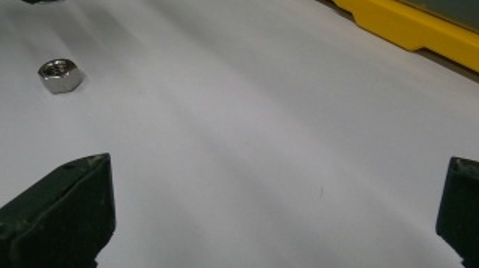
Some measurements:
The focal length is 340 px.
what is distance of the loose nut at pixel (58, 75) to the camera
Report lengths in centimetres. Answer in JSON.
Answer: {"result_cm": 20.7}
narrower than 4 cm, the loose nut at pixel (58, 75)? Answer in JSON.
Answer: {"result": true}
